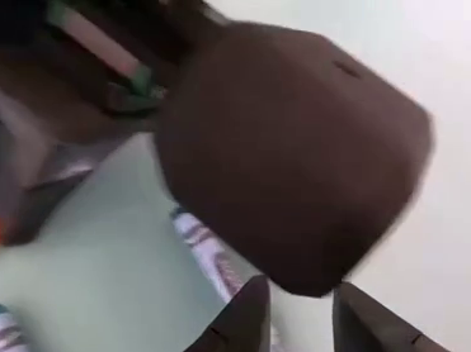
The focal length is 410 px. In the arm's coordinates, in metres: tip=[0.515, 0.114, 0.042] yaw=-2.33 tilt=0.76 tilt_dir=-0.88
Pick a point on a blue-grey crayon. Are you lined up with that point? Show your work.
Blue-grey crayon: pixel (216, 266)
Where the gripper would land, going straight down: (286, 321)
Gap right in the image ≈ -0.024 m
Gap up in the image ≈ 0.017 m
Image right, in the arm's axes = (cos(yaw), sin(yaw)) = (cos(-2.33), sin(-2.33)) = (-0.688, -0.725)
Image up, in the arm's axes = (-sin(yaw), cos(yaw)) = (0.725, -0.688)
Move = gap right × image right + gap up × image up = -0.024 × (-0.688, -0.725) + 0.017 × (0.725, -0.688) = (0.029, 0.006) m
Goal = tip + move = (0.515, 0.114) + (0.029, 0.006) = (0.544, 0.120) m
Length of the move = √(0.029² + 0.006²) = 0.030 m
Lined up (within 0.02 m)? 0.030 ≥ 0.02, so no
